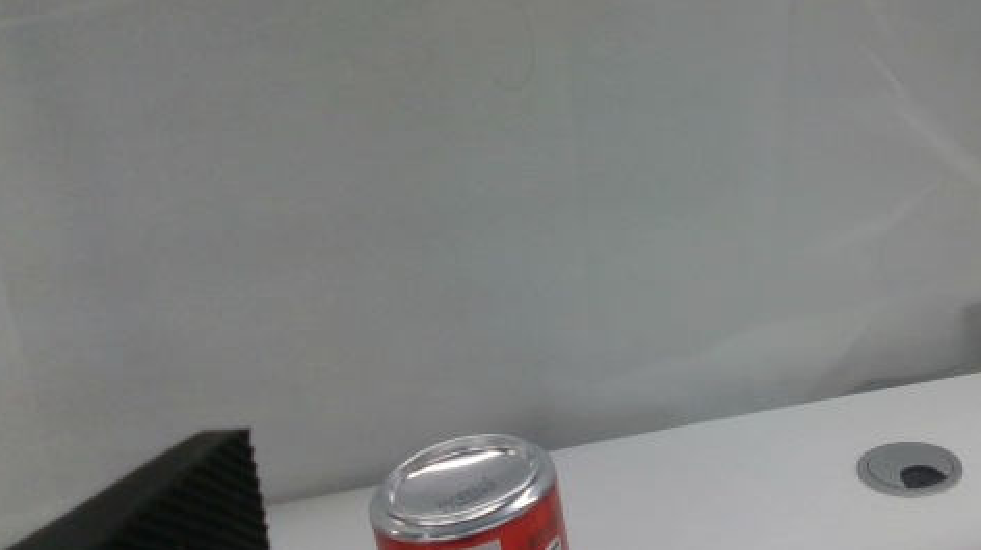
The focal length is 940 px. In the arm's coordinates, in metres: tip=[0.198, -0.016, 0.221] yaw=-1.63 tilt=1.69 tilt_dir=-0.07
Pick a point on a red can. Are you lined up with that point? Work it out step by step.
Red can: at (476, 530)
Where the gripper would land, going straight down: below the image
Error right in the image ≈ -0.056 m
Error up in the image ≈ 0.130 m
Image right, in the arm's axes = (cos(yaw), sin(yaw)) = (cos(-1.63), sin(-1.63)) = (-0.059, -0.998)
Image up, in the arm's axes = (-sin(yaw), cos(yaw)) = (0.998, -0.059)
Move = error right × image right + error up × image up = -0.056 × (-0.059, -0.998) + 0.130 × (0.998, -0.059) = (0.133, 0.048) m
New position = tip + move = (0.198, -0.016) + (0.133, 0.048) = (0.331, 0.032) m
Length of the move = √(0.133² + 0.048²) = 0.141 m
Lined up (within 0.02 m)? 0.141 ≥ 0.02, so no
